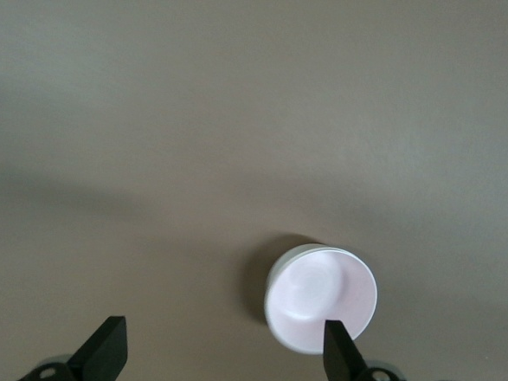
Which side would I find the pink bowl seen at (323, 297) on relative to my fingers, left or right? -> right
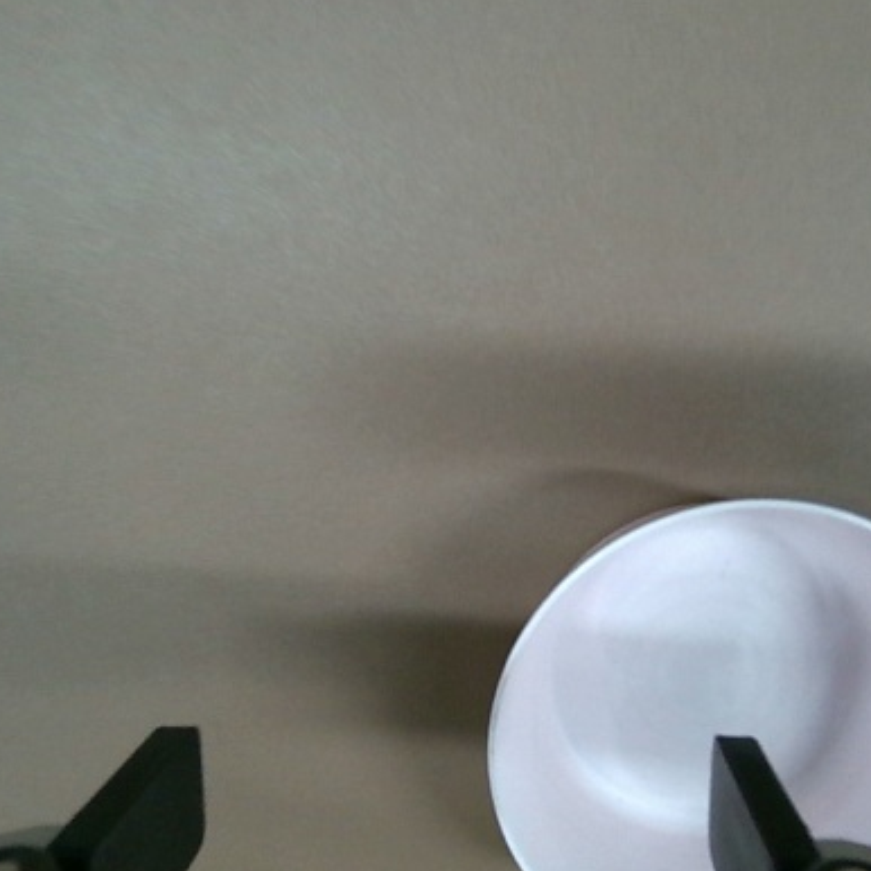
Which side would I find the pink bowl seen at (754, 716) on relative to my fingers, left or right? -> right
